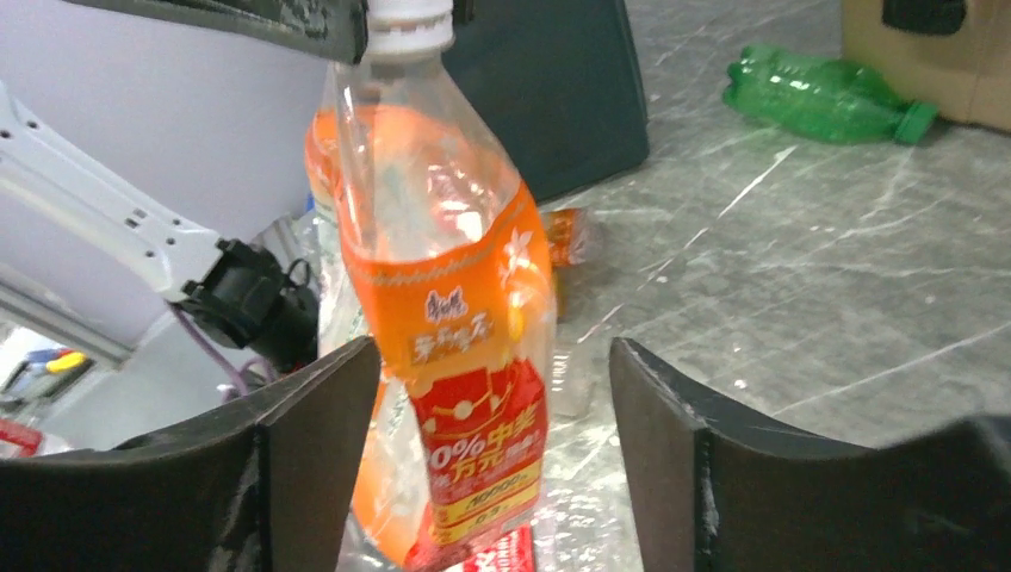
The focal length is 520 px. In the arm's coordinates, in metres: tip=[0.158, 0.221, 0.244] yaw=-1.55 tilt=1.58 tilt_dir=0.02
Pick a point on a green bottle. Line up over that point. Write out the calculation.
Green bottle: pixel (823, 101)
Spot straight below the gripper: (495, 348)
Offset right in the picture ≈ 0.192 m
Offset up in the picture ≈ 0.308 m
Picture right, in the arm's axes = (cos(yaw), sin(yaw)) = (cos(-1.55), sin(-1.55)) = (0.021, -1.000)
Picture up, in the arm's axes = (-sin(yaw), cos(yaw)) = (1.000, 0.021)
Move = offset right × picture right + offset up × picture up = 0.192 × (0.021, -1.000) + 0.308 × (1.000, 0.021) = (0.312, -0.186) m
Target = tip + move = (0.158, 0.221) + (0.312, -0.186) = (0.470, 0.035) m
Distance to move = √(0.312² + (-0.186)²) = 0.363 m
Lined up to begin with (within 0.02 m)? 0.363 ≥ 0.02, so no
